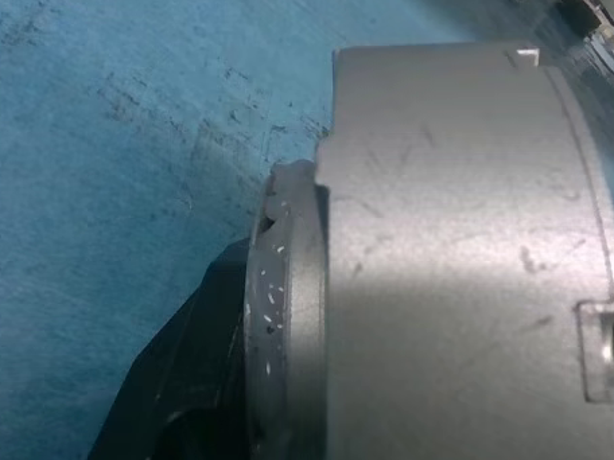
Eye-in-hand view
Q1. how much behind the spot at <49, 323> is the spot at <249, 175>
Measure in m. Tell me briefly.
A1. About 0.047 metres further away.

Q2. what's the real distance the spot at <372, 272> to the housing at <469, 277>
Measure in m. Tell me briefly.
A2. Just about 0.011 metres.

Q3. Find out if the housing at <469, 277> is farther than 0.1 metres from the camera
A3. no

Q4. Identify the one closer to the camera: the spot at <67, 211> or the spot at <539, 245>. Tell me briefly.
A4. the spot at <539, 245>

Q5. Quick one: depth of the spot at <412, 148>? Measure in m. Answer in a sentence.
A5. The camera is 0.064 metres from the spot at <412, 148>.

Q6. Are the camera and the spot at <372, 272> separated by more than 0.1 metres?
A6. no

